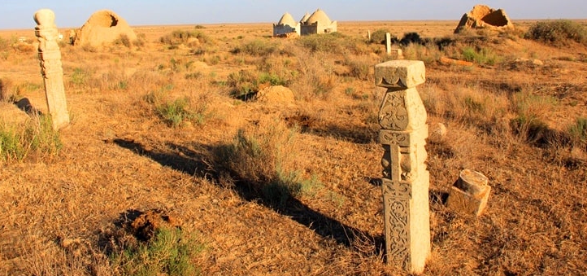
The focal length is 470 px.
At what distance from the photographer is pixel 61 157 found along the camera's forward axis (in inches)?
240

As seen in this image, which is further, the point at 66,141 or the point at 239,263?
the point at 66,141

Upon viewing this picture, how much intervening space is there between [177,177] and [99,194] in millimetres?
878

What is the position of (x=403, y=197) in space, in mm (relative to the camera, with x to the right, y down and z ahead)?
(756, 407, 3184)

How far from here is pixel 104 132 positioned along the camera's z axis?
7.59 metres

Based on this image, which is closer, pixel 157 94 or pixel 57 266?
pixel 57 266

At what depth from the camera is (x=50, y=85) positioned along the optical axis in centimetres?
754

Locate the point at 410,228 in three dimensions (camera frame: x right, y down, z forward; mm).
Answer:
(810, 626, 3224)

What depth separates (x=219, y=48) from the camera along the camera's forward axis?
80.8 ft

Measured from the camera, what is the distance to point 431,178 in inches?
207

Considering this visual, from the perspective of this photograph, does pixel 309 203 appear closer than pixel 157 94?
Yes

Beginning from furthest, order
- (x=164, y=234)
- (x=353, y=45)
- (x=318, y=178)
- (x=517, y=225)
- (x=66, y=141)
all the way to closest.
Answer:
(x=353, y=45) > (x=66, y=141) > (x=318, y=178) > (x=517, y=225) > (x=164, y=234)

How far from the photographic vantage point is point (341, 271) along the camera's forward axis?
11.3 ft

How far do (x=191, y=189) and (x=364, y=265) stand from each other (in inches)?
91.3

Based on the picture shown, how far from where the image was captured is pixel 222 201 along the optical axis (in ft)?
15.5

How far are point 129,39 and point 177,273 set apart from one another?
22468 mm

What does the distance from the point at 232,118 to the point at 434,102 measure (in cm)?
363

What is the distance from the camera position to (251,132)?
6482 mm

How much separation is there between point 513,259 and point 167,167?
397cm

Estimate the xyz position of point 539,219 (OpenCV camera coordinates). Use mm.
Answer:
(2208, 730, 4145)

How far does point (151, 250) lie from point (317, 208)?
69.8 inches

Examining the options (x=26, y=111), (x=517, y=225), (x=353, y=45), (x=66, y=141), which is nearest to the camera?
(x=517, y=225)

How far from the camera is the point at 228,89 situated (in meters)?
10.8
